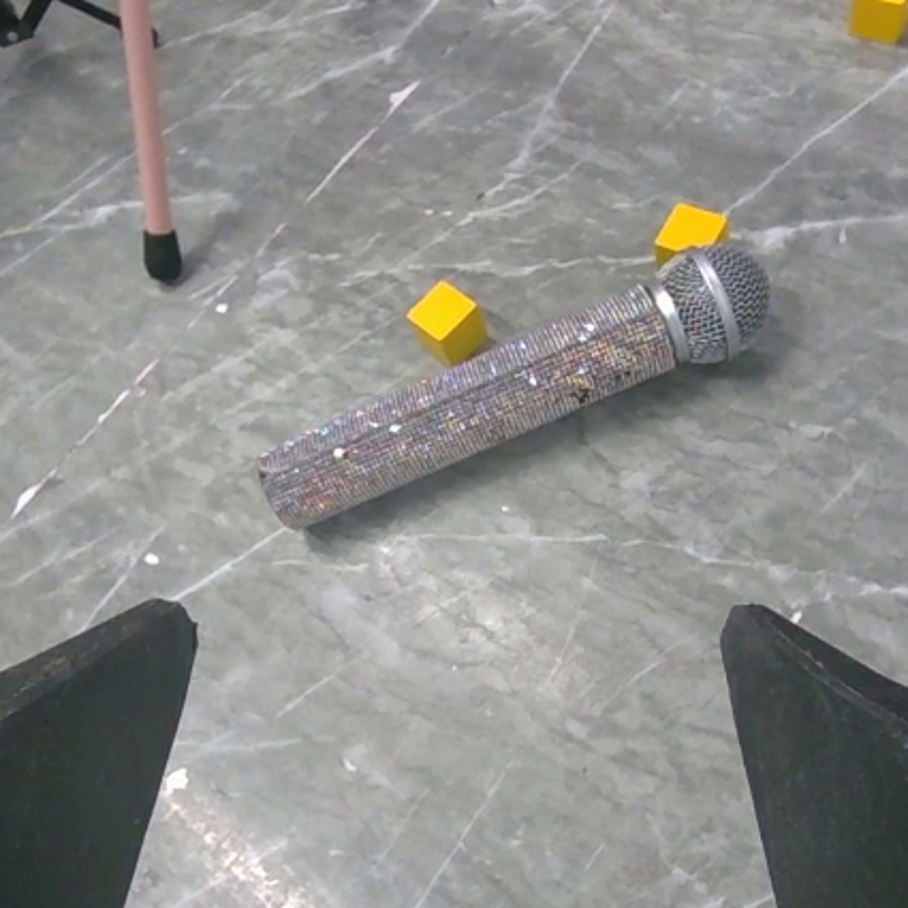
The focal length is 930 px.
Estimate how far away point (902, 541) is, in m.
0.367
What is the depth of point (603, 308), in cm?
39.2
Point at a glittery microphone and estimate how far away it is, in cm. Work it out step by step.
Location: (686, 319)
Edges: (273, 511), (766, 277)
Apparent size = √((766 − 273)² + (511 − 277)²) = 546 px
Real size ≈ 22.9 cm
Depth = focal length × real size ÷ apparent size = 930 × 22.9 ÷ 546 = 39.0 cm
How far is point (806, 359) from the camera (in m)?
0.407
